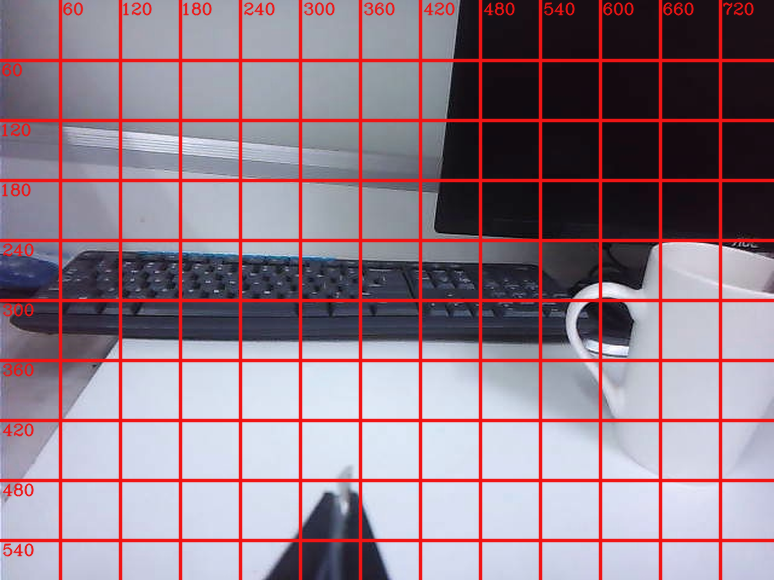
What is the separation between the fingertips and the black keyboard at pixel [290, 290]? About 0.356 m from the black keyboard at pixel [290, 290].
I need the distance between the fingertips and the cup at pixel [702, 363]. About 0.253 m.
